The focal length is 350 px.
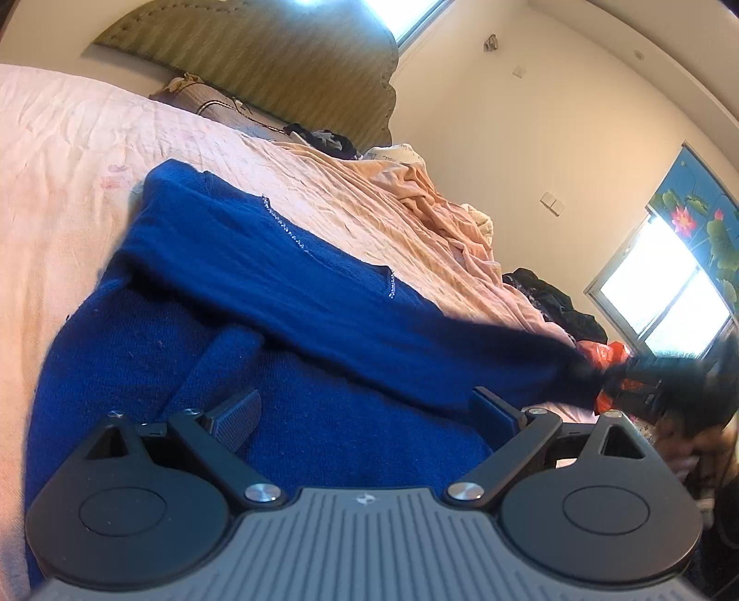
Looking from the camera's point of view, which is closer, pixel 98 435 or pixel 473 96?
pixel 98 435

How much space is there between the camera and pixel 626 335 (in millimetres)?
1932

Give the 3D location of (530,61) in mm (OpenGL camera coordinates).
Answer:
(1326, 1967, -1975)

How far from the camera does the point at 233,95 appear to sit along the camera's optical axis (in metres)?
1.219

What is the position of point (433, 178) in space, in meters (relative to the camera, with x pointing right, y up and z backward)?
(0.519, 0.973, -2.394)

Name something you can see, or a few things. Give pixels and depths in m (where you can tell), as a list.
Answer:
- padded headboard (286, 60): 1.244 m
- pink bedsheet (60, 152)
- dark blue knit sweater (286, 296): 0.223 m

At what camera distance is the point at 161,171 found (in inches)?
8.41

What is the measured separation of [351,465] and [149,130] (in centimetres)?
40.7

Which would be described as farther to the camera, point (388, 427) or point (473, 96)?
point (473, 96)

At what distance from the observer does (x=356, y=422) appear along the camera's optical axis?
0.181 meters

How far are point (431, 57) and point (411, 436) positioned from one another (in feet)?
8.141

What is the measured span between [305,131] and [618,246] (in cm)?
212.9

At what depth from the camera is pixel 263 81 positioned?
1.262 m

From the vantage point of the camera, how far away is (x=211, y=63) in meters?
1.015

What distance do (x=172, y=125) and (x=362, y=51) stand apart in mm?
1583

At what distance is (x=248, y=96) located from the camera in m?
1.270

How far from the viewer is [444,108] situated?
2.306 m

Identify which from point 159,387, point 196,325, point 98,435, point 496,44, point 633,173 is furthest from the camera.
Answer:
point 496,44
